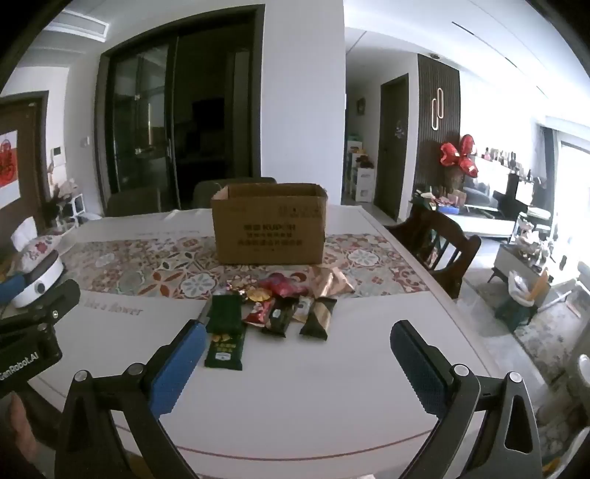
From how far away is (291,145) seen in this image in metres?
1.469

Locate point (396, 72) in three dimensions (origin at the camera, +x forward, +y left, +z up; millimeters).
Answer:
(2191, -1375, 2544)

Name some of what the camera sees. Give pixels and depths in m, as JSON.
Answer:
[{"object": "shiny rose-gold bag", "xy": [329, 282], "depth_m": 0.391}, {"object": "small red wrapper", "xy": [257, 313], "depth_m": 0.336}, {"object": "crinkly red bag", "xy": [281, 285], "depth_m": 0.387}, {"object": "patterned runner", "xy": [155, 265], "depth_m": 0.481}, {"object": "cardboard box", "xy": [269, 224], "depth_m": 0.443}]

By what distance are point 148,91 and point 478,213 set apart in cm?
391.8

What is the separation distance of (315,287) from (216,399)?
242 millimetres

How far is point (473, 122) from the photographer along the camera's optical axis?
6.389 feet

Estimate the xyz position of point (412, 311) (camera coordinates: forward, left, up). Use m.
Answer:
(0.359, -0.202, -0.102)

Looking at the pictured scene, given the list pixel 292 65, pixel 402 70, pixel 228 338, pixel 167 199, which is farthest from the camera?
pixel 402 70

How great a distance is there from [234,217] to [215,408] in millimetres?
339

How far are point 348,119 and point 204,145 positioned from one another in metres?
3.730

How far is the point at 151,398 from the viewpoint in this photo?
0.168 feet

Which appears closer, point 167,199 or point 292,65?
point 292,65

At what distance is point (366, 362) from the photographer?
273 millimetres

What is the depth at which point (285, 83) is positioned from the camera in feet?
4.090

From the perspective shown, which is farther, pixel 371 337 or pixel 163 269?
pixel 163 269

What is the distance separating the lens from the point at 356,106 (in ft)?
12.529

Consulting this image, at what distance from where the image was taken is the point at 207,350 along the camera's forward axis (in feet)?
0.929

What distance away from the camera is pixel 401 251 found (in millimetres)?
558
